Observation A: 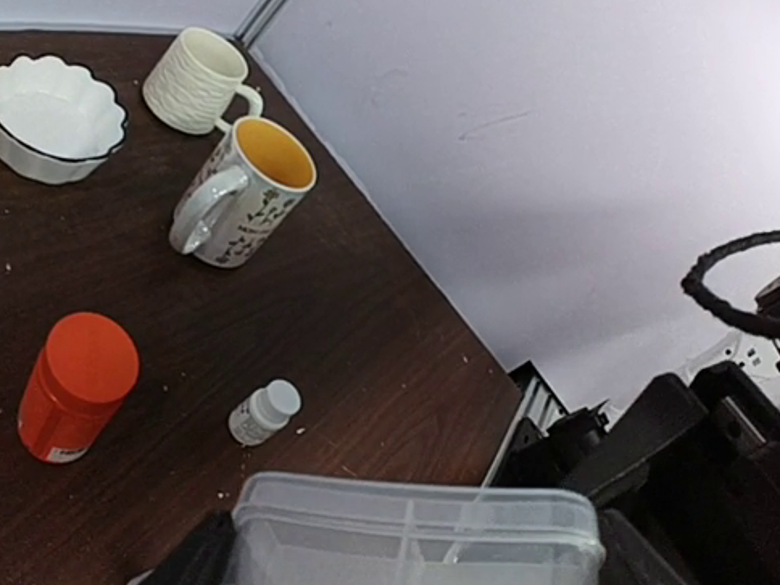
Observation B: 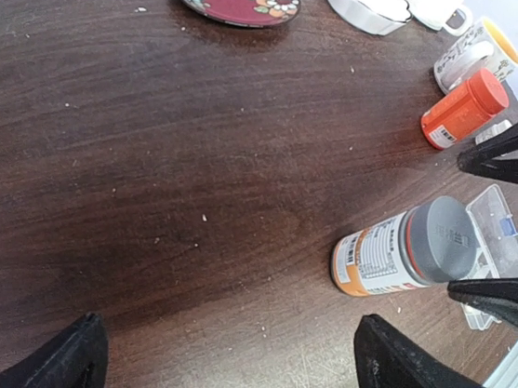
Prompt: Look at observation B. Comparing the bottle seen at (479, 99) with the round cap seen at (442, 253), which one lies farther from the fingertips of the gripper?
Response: The bottle.

